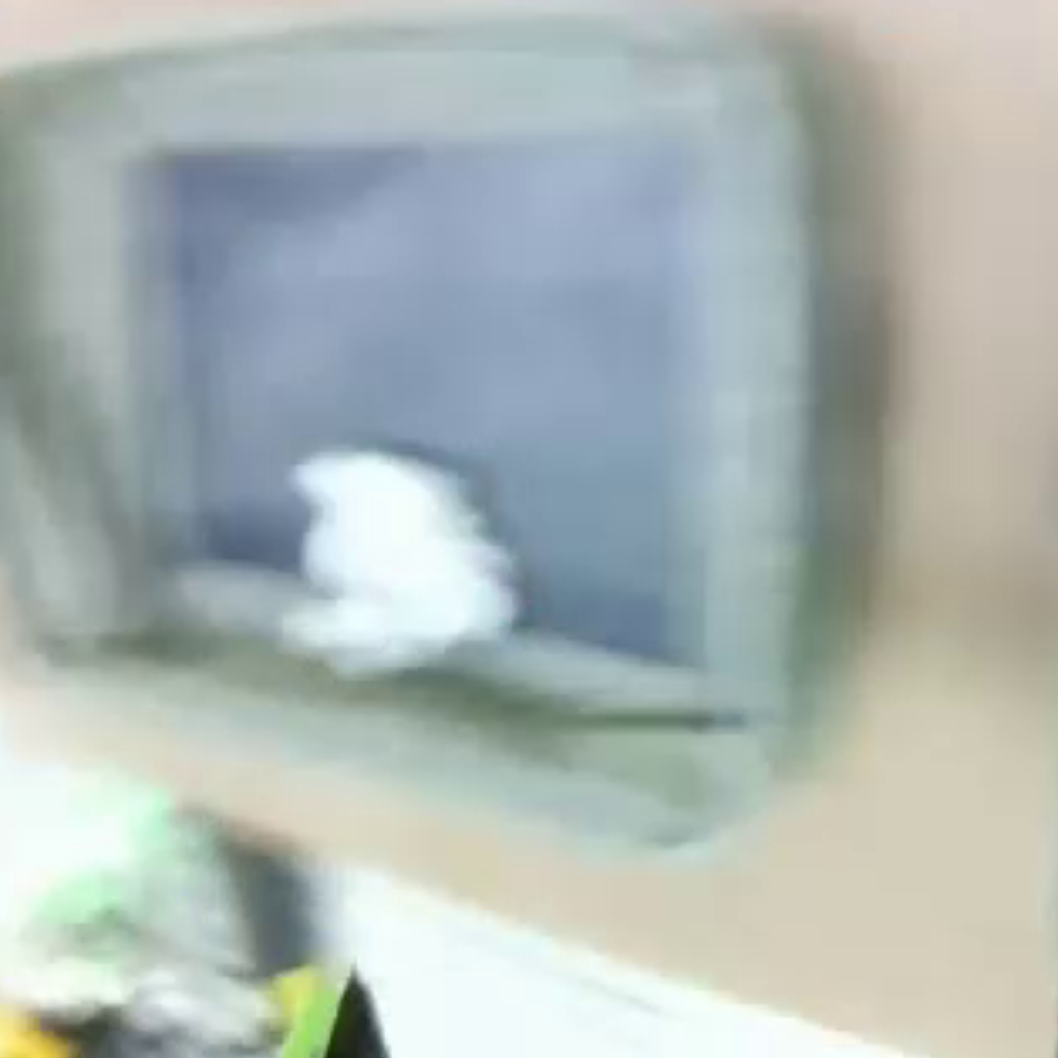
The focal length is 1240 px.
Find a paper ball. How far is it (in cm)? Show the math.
Location: (395, 554)
Edge pixels: (400, 453), (400, 672)
Apparent span = 672 - 453 = 219 px
Real span ~ 7.0 cm
Distance from the camera = focal length * real span / apparent span = 1240 * 7.0 / 219 = 39.6 cm
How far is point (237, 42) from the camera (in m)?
0.30
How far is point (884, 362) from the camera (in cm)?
32.5
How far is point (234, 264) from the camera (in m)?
0.39
